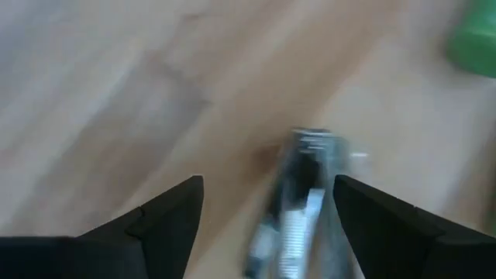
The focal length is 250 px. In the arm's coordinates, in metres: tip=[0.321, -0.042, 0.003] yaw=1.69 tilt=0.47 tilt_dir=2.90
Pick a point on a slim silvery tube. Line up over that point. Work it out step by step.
Slim silvery tube: pixel (298, 203)
Going straight down, the gripper lands at: (264, 183)
Gap right in the image ~ 0.015 m
Gap up in the image ~ -0.009 m
Image right, in the arm's axes = (cos(yaw), sin(yaw)) = (cos(1.69), sin(1.69)) = (-0.119, 0.993)
Image up, in the arm's axes = (-sin(yaw), cos(yaw)) = (-0.993, -0.119)
Move = gap right * image right + gap up * image up = 0.015 * (-0.119, 0.993) + (-0.009) * (-0.993, -0.119) = (0.007, 0.016) m
Target = tip + move = (0.321, -0.042) + (0.007, 0.016) = (0.328, -0.026) m
Distance to move = sqrt(0.007**2 + 0.016**2) = 0.017 m
Already lined up (within 0.02 m)? 0.017 < 0.02, so yes
